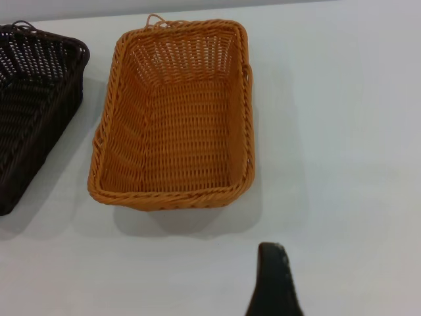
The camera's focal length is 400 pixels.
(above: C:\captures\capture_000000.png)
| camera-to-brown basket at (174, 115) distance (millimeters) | 600 |
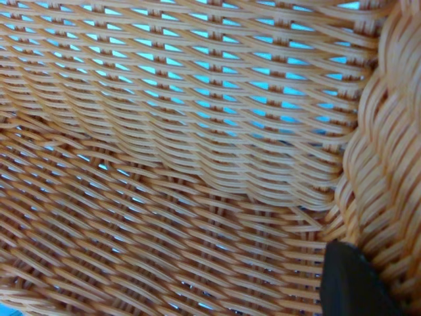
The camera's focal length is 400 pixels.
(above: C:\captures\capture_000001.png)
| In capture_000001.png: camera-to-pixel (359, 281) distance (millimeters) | 98 |
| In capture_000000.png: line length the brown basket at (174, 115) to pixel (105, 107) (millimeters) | 113 |
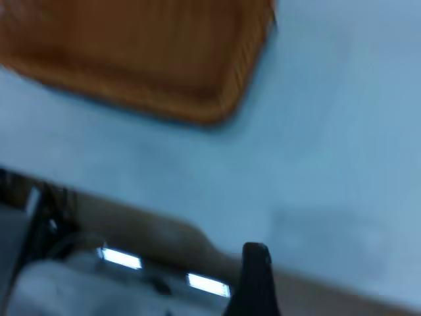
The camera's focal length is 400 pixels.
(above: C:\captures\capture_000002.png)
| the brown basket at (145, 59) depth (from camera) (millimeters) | 577 |
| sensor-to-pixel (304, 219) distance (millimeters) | 523 |
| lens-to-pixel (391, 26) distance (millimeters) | 531 |
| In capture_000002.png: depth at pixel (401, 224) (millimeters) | 502 |
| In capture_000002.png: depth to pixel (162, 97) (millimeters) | 478 |
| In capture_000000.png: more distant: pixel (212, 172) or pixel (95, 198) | pixel (212, 172) |
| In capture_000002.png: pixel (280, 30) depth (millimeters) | 549 |
